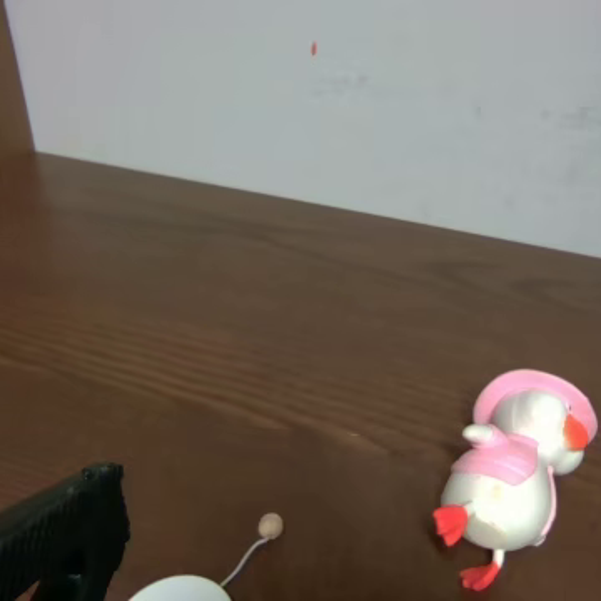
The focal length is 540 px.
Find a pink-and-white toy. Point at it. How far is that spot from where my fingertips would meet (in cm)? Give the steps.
Where the fingertips would meet: at (372, 493), depth ~ 9.5 cm
Pink-and-white toy: at (531, 431), depth ~ 28.7 cm
Forward = object depth - fingertip depth = 28.7 - 9.5 = 19.2 cm
Right of the fingertips ~ 8.2 cm
Down from the fingertips ~ 3.5 cm
Total distance = sqrt(forward**2 + right**2 + down**2) = sqrt(19.2**2 + 8.2**2 + 3.5**2) = 21.2 cm
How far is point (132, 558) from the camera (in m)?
0.250
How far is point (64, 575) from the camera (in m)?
0.085
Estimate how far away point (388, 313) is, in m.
0.455
